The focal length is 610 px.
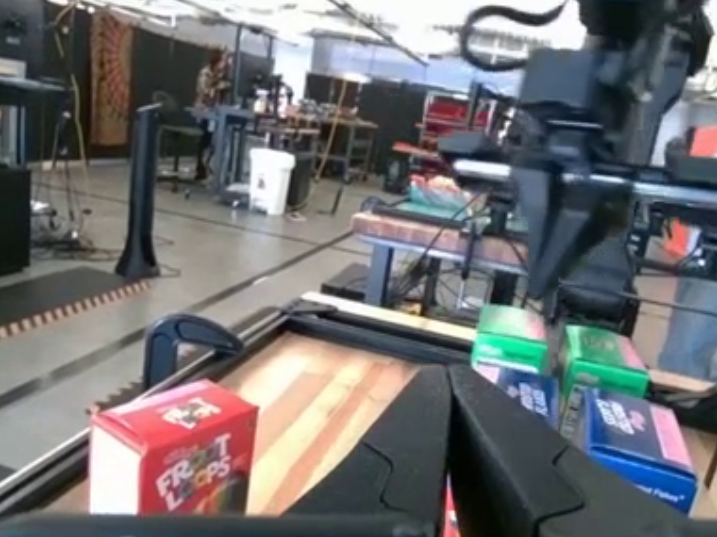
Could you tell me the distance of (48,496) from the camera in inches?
16.34

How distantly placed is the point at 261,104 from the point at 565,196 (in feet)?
18.23

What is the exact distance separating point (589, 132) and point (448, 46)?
5.23 meters

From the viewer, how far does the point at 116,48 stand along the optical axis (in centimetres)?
532.0

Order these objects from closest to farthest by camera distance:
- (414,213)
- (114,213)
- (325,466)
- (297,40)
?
(325,466)
(414,213)
(114,213)
(297,40)

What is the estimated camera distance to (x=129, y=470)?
28.6 cm

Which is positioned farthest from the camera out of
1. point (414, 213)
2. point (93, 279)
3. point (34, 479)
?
point (93, 279)

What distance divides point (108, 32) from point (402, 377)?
5.45m

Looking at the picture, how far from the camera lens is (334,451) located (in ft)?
1.74

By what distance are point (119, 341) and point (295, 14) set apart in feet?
12.02

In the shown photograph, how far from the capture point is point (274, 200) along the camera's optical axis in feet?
18.76

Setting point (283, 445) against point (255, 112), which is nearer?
point (283, 445)

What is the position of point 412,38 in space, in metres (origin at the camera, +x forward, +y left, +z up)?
(5.263, -0.467, 1.964)

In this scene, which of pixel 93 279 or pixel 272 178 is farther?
pixel 272 178

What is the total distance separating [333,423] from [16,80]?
3885 millimetres

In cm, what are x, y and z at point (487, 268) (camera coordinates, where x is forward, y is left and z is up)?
(175.2, -37.5, -0.1)

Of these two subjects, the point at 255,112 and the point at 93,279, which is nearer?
the point at 93,279

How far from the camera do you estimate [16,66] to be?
389.0 cm

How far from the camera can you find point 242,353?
0.67 metres

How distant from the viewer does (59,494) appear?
1.383 feet

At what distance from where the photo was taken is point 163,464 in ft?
0.96

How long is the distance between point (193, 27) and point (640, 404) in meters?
5.92

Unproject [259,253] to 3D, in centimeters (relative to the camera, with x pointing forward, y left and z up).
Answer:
(465.1, 73.5, 10.9)
